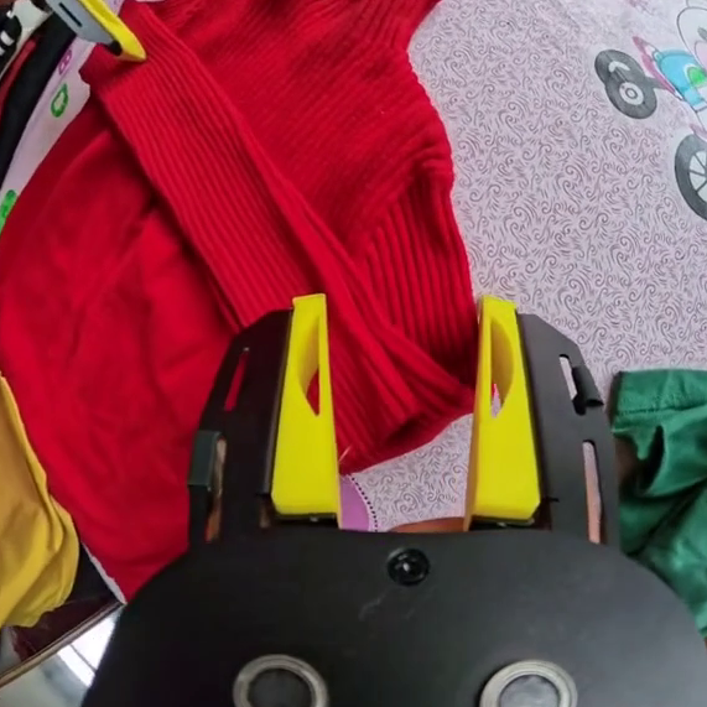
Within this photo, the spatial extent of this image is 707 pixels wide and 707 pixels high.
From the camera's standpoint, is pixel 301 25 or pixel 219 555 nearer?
pixel 219 555

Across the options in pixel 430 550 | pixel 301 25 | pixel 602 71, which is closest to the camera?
pixel 430 550

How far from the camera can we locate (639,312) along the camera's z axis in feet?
0.458

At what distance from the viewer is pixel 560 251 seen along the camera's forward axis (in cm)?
14.8

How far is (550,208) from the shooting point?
14.6cm

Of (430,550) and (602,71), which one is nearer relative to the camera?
(430,550)

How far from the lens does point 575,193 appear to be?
14.0 cm

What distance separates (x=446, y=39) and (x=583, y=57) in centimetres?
8.2

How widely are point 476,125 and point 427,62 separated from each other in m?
0.051

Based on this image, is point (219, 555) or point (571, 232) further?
point (571, 232)

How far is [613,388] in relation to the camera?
0.150 m

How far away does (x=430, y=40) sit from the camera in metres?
0.144

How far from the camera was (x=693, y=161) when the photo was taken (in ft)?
0.362

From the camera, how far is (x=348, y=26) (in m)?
0.145

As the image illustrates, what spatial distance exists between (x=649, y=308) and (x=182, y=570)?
0.682ft

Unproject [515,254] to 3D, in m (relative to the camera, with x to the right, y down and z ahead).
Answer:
(0.081, -0.048, 0.156)

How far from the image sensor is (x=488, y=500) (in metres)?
0.063

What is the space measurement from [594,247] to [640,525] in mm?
162

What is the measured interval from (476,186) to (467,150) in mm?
21

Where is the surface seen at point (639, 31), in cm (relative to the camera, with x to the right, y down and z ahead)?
(16.8, -18.6, 10.0)

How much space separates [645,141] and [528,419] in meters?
0.175

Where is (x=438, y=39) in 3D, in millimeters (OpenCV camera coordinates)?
(45, -179, 143)

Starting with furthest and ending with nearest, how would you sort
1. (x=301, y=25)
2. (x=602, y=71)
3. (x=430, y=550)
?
(x=301, y=25), (x=602, y=71), (x=430, y=550)
